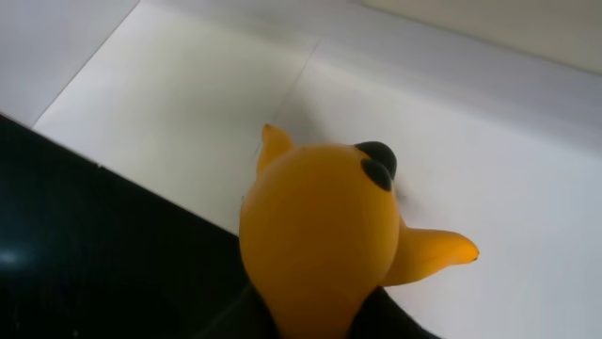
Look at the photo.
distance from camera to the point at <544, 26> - 19.0 centimetres
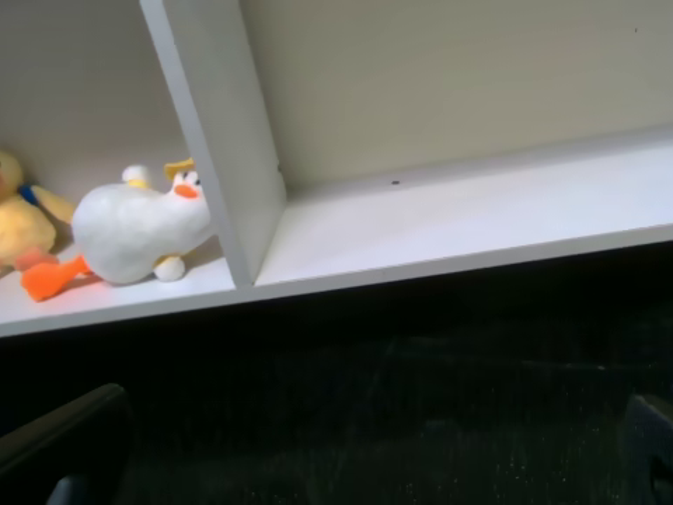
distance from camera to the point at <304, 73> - 44.0 centimetres
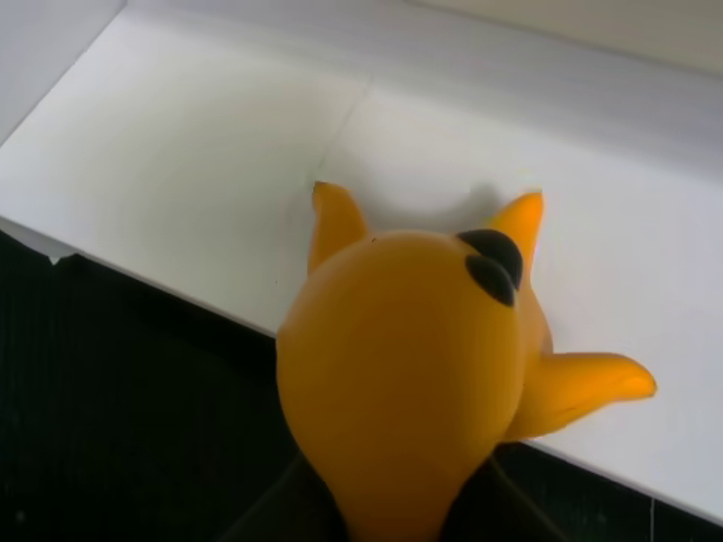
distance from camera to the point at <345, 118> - 24.1 centimetres
